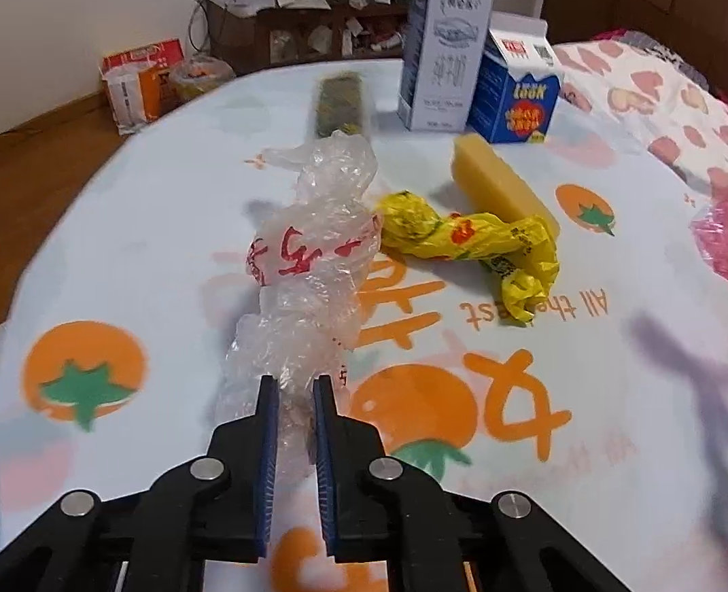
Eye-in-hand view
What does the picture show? A black two-fingered gripper reaches over a table with a patterned cloth, where crumpled plastic bags, cartons and a few other items lie.
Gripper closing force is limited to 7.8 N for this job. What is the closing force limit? The closing force is limited to 7.8 N.
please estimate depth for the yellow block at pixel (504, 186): Approx. 24.9cm
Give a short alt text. Gripper above a cluttered patterned tabletop
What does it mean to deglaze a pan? Loosening browned bits with liquid
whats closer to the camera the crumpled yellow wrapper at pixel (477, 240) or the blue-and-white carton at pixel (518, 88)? The crumpled yellow wrapper
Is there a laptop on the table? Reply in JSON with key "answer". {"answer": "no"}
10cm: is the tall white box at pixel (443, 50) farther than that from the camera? Yep
